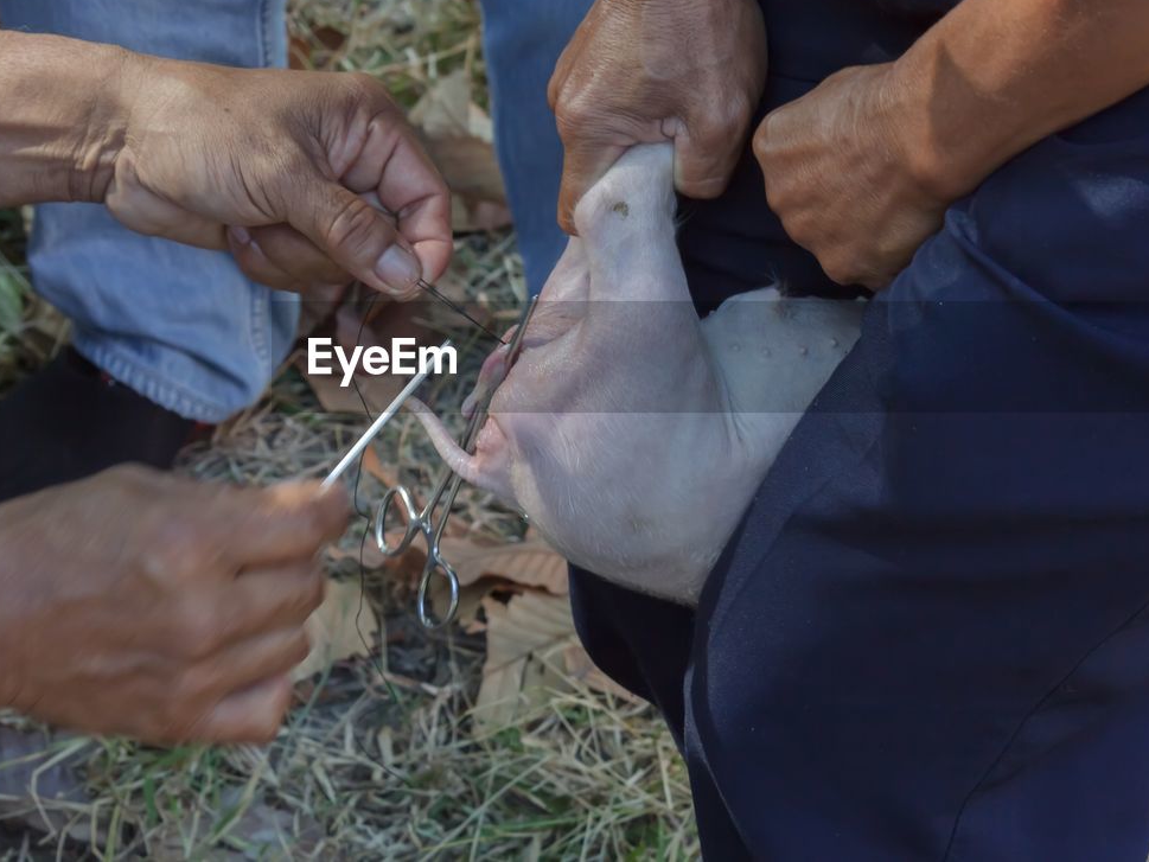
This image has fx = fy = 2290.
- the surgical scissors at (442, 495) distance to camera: 89.7 cm
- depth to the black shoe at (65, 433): 113.8 cm
